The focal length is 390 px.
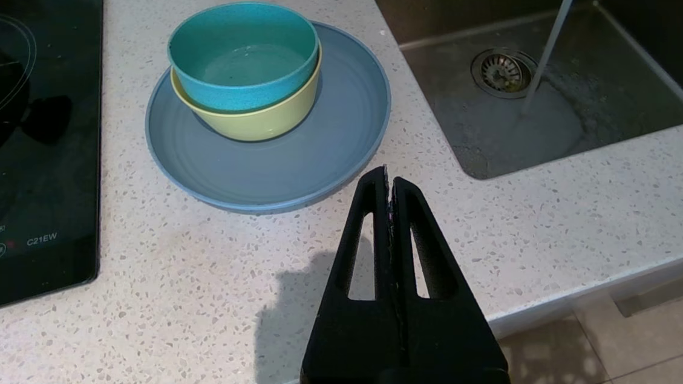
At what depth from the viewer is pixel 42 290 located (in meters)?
0.268

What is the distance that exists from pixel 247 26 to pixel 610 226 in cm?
33.5

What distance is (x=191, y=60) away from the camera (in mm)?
322

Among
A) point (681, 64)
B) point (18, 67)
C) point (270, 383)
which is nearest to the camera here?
point (270, 383)

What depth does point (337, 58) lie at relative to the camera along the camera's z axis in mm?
360

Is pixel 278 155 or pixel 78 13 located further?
pixel 78 13

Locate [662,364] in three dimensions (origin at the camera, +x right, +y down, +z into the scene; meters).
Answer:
(0.833, 0.450, 0.990)

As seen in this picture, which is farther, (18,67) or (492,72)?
(492,72)

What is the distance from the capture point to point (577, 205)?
0.297 metres

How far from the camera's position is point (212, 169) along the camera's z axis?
30.8 centimetres

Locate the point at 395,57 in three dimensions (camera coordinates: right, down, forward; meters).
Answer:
(0.053, -0.130, 0.382)

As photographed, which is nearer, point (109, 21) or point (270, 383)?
point (270, 383)

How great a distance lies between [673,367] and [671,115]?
77.0cm

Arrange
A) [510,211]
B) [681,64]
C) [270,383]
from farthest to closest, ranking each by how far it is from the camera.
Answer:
[681,64] > [510,211] > [270,383]

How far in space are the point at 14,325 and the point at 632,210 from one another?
447 millimetres

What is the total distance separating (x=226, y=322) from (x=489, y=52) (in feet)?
2.094

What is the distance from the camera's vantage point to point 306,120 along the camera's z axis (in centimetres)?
33.0

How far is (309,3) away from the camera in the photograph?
0.422 meters

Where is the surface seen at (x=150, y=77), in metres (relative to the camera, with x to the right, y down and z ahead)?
(-0.177, -0.107, 0.369)

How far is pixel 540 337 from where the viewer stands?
1035mm

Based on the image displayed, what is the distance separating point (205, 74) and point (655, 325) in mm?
1288

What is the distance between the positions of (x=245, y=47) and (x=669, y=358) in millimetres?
1275

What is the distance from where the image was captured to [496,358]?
0.073m
